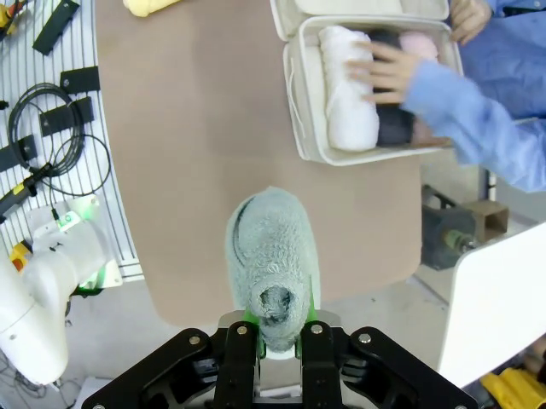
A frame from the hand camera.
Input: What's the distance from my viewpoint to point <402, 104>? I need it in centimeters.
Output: 38.7 centimeters
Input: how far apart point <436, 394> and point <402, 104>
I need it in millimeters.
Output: 398 millimeters
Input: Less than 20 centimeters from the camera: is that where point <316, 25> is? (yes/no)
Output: No
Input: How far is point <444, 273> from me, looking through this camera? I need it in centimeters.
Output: 184.3 centimeters
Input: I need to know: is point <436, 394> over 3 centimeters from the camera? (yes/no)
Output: Yes
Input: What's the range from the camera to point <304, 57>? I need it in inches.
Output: 15.3 inches
